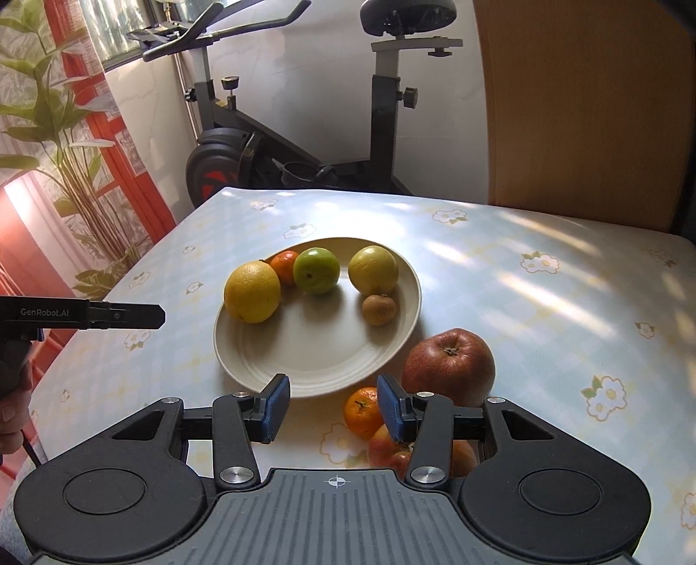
**Question:** How far off is the reddish fruit near 386,450 from the small brown fruit near 378,310?
**Answer:** About 0.134 m

**Question:** How far off is the yellow-green apple near 373,269 from whoever took this picture?
**Answer:** About 0.289 m

**Question:** Looking at the green apple near 317,269, how wide is it?
**Answer:** About 0.046 m

**Question:** gripper aperture needed for the small brown fruit near 378,310?
**Answer:** About 0.030 m

**Question:** Distance, the pale blue flowered cloth near 544,304 to the large yellow citrus near 251,292?
**Answer:** About 0.277 m

**Question:** Quick one: depth of the exercise bike near 272,143?
**Answer:** About 0.871 m

